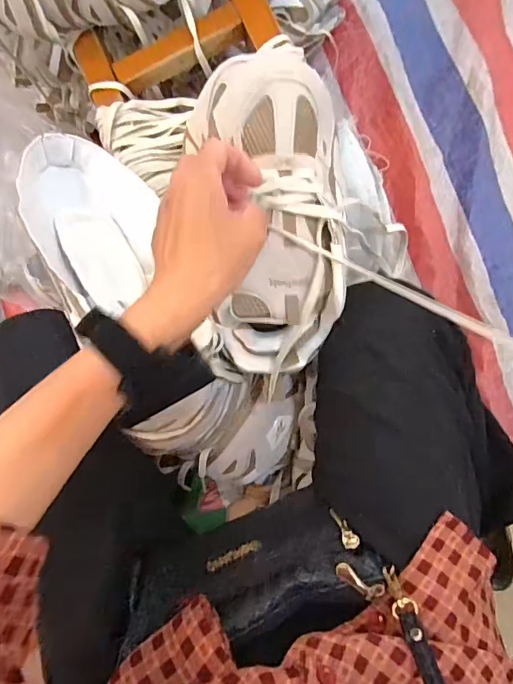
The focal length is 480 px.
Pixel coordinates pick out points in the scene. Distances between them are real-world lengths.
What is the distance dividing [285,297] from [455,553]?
22.8cm

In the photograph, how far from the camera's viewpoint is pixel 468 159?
0.752 m

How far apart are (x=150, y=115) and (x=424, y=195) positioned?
449mm

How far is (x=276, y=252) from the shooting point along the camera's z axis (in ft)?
1.200

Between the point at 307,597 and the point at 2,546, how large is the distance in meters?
0.216

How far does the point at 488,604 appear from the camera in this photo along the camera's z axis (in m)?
0.372

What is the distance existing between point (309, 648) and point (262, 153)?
13.86 inches

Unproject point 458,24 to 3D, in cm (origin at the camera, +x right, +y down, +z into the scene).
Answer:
(33.5, -52.7, 77.8)

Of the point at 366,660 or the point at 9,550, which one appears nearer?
the point at 9,550

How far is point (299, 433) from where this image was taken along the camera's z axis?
48.4cm

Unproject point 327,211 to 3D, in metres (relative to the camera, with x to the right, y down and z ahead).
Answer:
(0.055, -0.101, 0.368)

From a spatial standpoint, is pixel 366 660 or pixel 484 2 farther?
pixel 484 2

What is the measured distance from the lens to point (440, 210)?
762 millimetres

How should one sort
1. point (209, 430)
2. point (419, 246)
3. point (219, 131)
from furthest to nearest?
point (419, 246), point (209, 430), point (219, 131)

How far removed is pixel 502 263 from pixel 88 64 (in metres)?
0.650

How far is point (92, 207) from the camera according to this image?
473 millimetres

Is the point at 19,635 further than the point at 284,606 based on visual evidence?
No

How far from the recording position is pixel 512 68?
749mm

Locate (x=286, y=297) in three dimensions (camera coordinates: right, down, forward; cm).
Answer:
(2.3, -3.5, 37.1)

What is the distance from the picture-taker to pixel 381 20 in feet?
2.628

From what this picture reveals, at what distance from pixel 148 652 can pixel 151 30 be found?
0.660 metres

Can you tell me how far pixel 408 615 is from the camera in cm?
33.9

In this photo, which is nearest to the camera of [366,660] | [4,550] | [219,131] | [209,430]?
[4,550]
